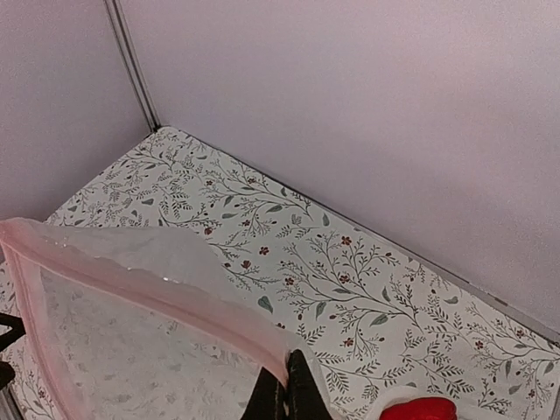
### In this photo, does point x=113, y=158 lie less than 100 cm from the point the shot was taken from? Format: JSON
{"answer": true}

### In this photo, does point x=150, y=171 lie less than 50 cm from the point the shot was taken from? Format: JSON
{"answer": false}

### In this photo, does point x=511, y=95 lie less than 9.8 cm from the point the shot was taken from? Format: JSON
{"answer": false}

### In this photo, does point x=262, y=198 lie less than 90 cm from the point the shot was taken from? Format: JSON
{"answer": true}

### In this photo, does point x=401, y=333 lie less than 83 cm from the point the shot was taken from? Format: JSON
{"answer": true}

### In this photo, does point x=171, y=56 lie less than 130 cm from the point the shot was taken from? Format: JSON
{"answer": true}

